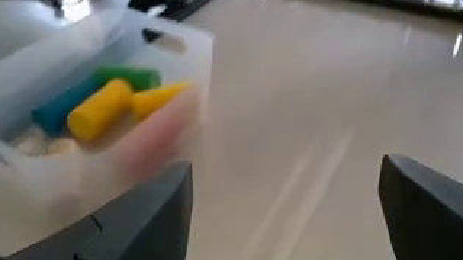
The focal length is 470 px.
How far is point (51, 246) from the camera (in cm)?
6.2
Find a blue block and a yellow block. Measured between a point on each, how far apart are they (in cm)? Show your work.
Blue block: pixel (51, 114), depth ≈ 41.5 cm
Yellow block: pixel (89, 121), depth ≈ 39.7 cm
Offset in the image plane ≈ 3.9 cm
Depth offset = 41.5 - 39.7 = 1.8 cm
Total distance = sqrt(offset in the image plane^2 + depth offset^2) = sqrt(3.9^2 + 1.8^2) = 4.3 cm
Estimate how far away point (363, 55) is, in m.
0.539
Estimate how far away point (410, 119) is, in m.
0.441
